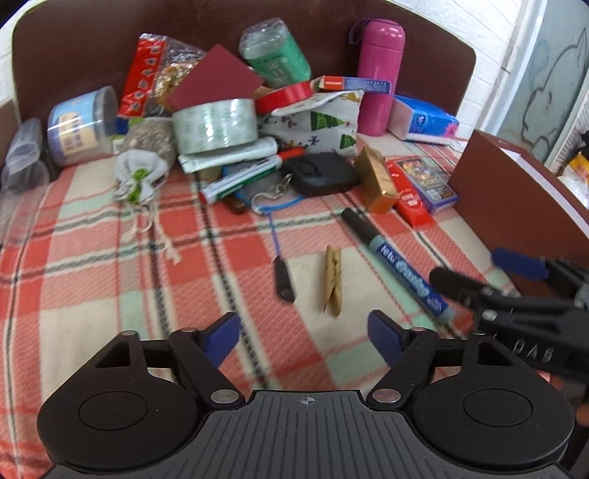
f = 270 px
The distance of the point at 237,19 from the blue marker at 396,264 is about 36 cm.
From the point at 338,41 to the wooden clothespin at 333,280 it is 37 cm.
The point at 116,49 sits 22 cm from the camera.
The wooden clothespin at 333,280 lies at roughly 20 cm from the camera.
